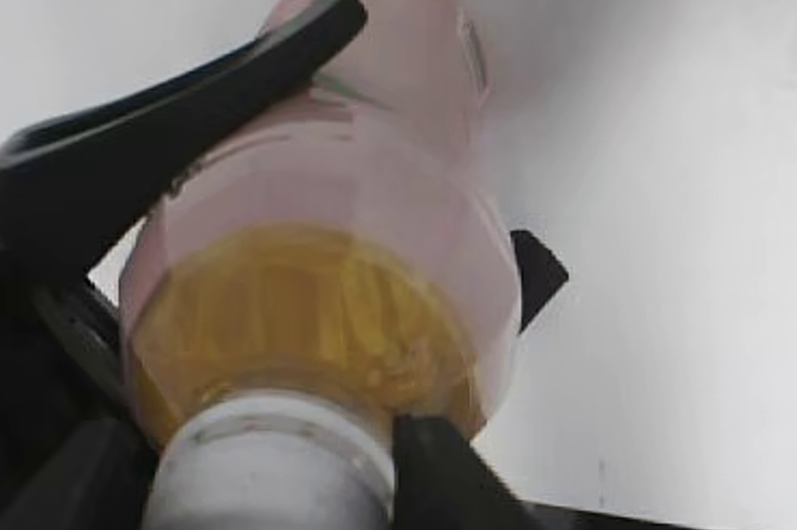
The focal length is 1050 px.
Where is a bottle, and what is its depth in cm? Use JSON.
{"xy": [322, 283], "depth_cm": 12.5}
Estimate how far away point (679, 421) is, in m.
0.326
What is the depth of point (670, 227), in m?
0.302
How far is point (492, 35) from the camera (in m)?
0.304
